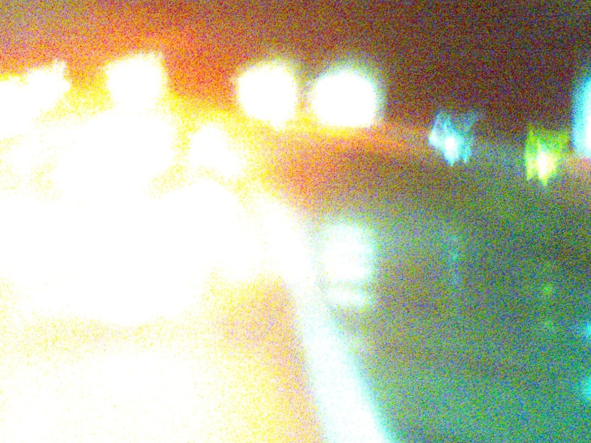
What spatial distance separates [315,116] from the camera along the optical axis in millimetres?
72013

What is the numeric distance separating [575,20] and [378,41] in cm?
2995

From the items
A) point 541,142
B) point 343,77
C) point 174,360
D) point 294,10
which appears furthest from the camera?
point 294,10

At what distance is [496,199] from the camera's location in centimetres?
3321

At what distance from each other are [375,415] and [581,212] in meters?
22.2

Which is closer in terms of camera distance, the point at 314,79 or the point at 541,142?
the point at 541,142

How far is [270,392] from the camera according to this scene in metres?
12.1

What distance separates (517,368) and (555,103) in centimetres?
1974

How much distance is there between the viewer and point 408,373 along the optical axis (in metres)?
13.0

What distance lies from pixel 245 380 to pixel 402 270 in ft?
165

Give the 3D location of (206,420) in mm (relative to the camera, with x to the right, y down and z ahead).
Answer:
(-502, 1116, 10998)

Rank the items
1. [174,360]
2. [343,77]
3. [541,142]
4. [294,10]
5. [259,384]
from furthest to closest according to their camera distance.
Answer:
[294,10], [343,77], [541,142], [174,360], [259,384]

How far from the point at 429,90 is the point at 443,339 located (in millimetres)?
47962

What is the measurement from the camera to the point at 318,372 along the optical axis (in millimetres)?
13300

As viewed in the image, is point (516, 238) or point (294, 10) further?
point (294, 10)

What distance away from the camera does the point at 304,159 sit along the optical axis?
62.7 meters

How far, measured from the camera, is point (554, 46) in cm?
3272

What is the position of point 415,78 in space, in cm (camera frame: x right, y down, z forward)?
(384, -456, 6255)

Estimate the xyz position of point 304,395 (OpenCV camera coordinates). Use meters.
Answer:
(0.05, 1.04, 11.73)

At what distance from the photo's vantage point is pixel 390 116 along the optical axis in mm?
62769

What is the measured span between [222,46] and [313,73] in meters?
3.54

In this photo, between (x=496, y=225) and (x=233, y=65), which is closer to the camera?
(x=496, y=225)

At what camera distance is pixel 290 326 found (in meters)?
16.6
